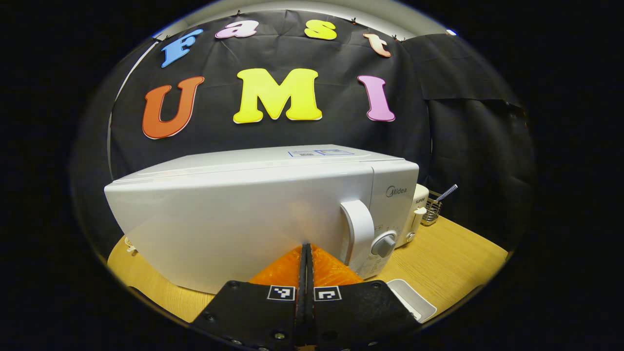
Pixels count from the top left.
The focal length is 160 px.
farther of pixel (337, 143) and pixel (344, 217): pixel (337, 143)
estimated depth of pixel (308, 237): 13.2 centimeters
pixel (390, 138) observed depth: 66.3 centimeters
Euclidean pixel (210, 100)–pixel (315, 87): 43.0 centimeters
